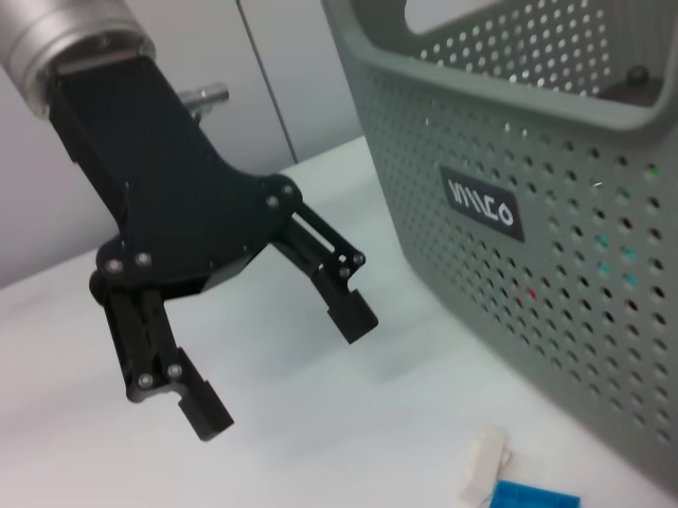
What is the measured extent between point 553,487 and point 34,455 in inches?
11.33

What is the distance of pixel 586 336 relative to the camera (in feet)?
0.765

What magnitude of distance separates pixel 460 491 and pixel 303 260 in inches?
4.51

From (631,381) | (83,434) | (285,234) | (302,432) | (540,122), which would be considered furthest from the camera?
(83,434)

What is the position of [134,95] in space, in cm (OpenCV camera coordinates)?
(-8.0, -6.2, 24.5)

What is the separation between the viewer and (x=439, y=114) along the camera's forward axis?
25.1 cm

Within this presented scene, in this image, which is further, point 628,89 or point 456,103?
point 628,89

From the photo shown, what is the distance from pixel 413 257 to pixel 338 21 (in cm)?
14.9

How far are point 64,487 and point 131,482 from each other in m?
0.042

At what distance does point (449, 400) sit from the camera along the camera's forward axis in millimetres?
314

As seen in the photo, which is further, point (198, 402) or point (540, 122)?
point (198, 402)

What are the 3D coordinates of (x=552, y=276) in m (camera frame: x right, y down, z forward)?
(0.075, 0.007, 0.234)

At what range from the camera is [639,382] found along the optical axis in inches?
8.66

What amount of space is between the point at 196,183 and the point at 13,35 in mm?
87

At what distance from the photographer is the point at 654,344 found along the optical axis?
0.666 ft

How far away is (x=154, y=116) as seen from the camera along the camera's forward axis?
0.244 metres

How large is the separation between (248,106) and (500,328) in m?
0.422

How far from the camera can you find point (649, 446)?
9.11 inches

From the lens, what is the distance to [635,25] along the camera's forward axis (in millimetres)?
448

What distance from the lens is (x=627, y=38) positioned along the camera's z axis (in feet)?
1.492

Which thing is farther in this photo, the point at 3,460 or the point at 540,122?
the point at 3,460

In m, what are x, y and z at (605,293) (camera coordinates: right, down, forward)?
(0.086, 0.012, 0.213)

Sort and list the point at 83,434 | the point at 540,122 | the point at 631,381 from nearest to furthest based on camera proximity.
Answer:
the point at 540,122 < the point at 631,381 < the point at 83,434
